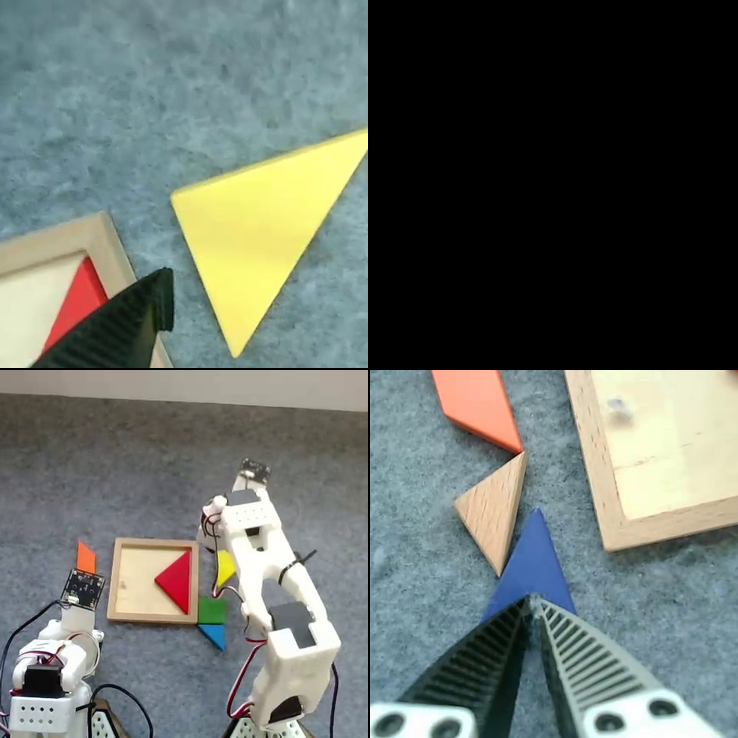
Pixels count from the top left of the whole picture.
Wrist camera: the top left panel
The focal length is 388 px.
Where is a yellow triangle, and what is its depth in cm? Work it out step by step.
Position in the image: (268, 223)
Edges: (205, 181), (308, 245)
Span in the image = √((308 - 205)² + (245 - 181)²) = 121 px
True span ≈ 4.2 cm
Distance from the camera = focal length · true span / span in the image = 388 · 4.2 / 121 = 13.5 cm
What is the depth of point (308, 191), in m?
0.128
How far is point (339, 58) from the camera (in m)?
0.122
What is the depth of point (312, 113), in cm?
12.8
